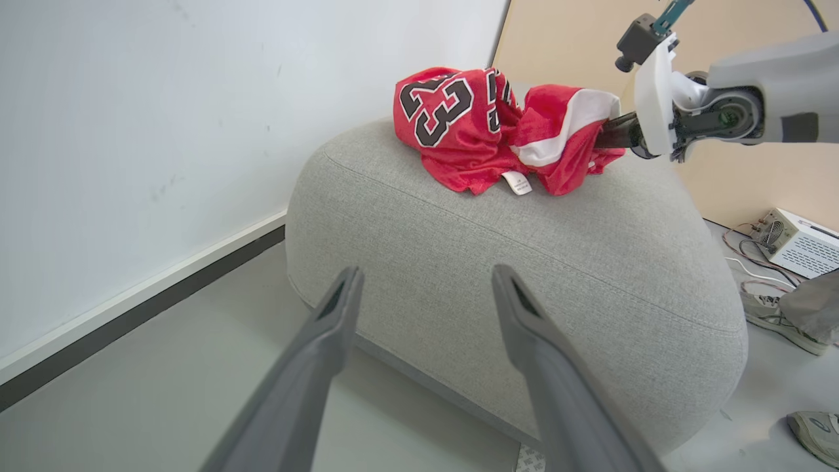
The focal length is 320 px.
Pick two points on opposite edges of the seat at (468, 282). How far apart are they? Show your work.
Physical size ≈ 52.6 cm
Endpoints: (286, 254), (746, 325)
Size in pixels = √((746 - 286)² + (325 - 254)²) = 465 px
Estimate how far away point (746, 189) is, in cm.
125.1
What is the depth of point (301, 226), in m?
0.41
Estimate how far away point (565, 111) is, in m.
0.32
